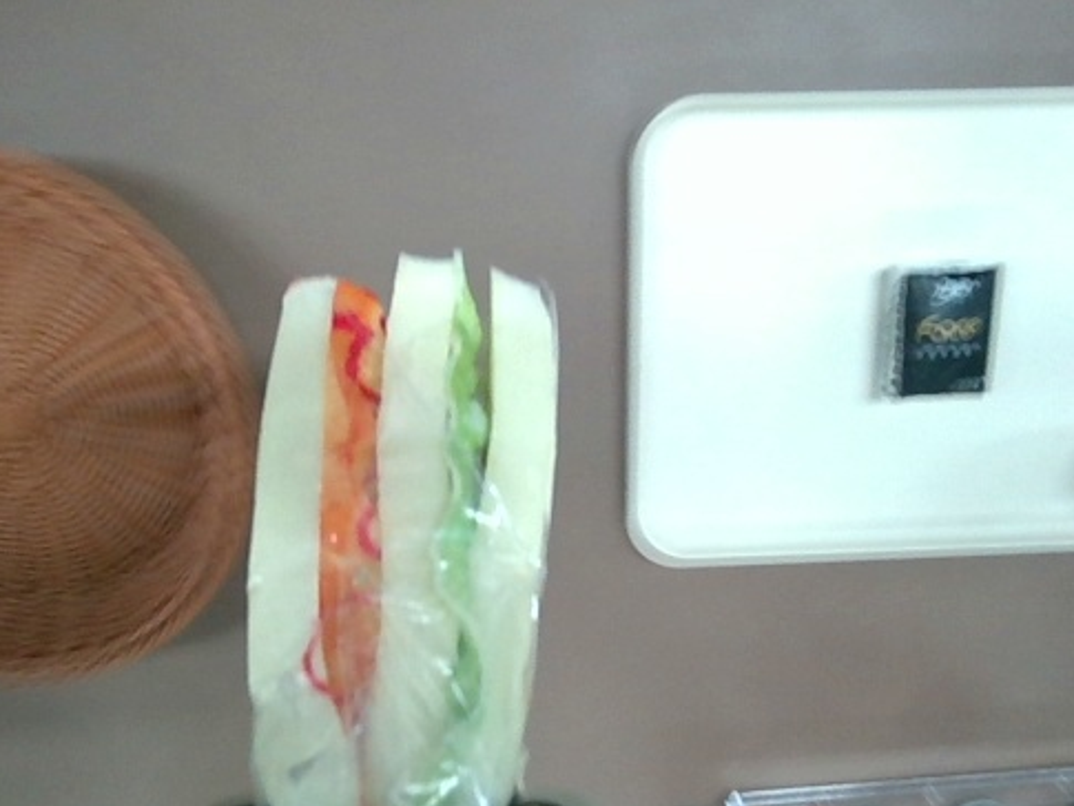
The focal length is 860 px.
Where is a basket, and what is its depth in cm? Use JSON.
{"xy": [5, 404], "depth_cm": 48.4}
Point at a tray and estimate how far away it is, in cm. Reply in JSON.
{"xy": [802, 326], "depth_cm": 49.5}
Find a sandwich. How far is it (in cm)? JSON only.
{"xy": [395, 636], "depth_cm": 11.8}
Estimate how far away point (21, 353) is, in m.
0.475
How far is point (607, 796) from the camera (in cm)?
58.9
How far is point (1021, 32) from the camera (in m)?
0.454
